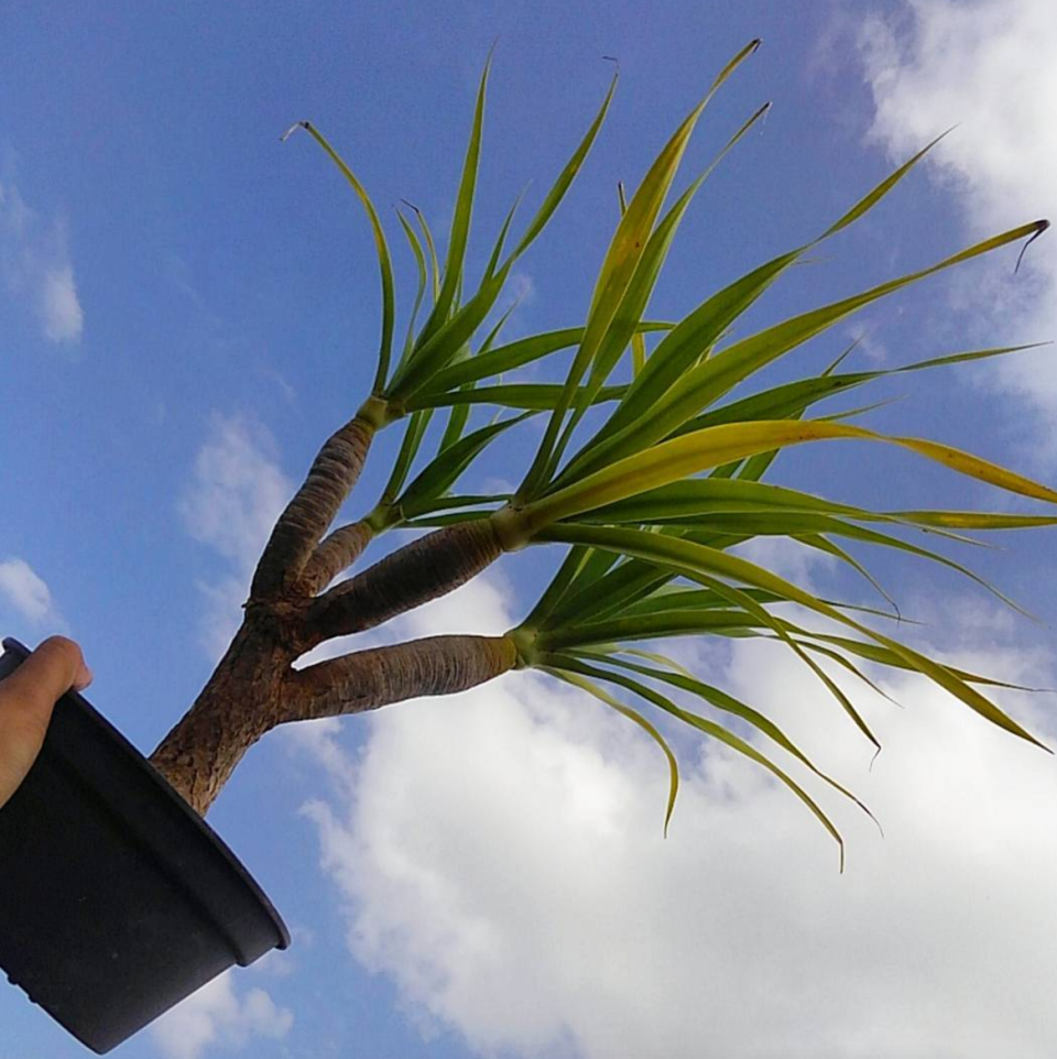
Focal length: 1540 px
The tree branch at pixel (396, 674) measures 0.03m across.
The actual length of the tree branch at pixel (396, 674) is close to 0.12m.
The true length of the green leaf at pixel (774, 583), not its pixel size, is 0.25m.
